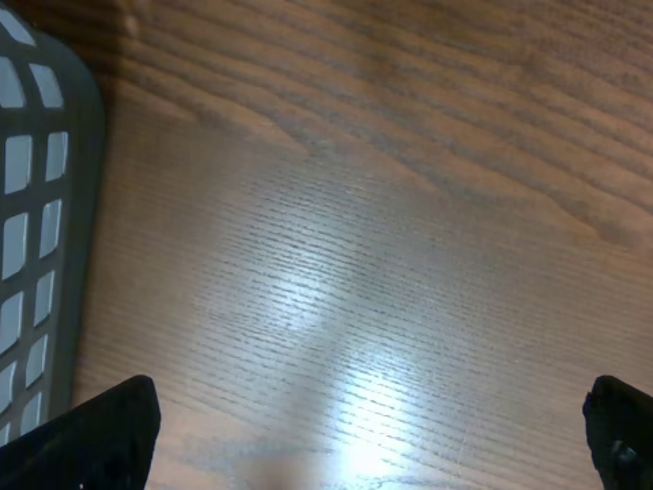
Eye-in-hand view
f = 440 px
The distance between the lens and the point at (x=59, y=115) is 19.7 centimetres.
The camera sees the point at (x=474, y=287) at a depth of 24.3 centimetres.
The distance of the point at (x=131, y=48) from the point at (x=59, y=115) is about 6.1 centimetres.
